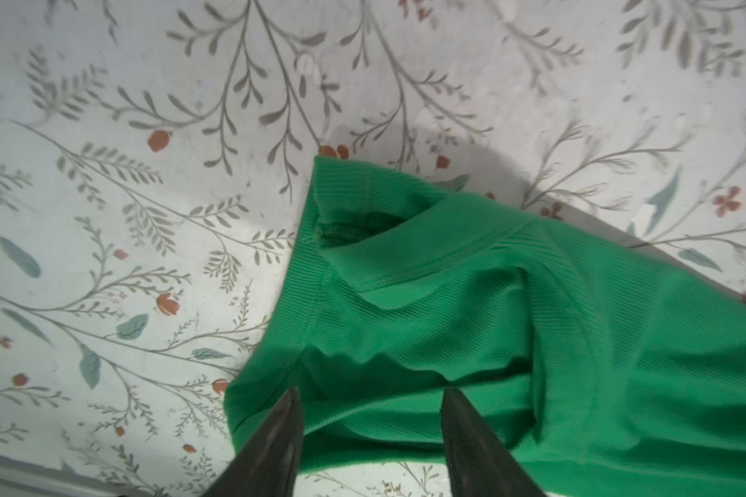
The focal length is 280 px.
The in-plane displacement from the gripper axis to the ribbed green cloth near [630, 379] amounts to 0.142 m right and 0.043 m down.
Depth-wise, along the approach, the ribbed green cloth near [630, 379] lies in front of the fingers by 0.044 m.
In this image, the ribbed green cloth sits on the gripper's right.
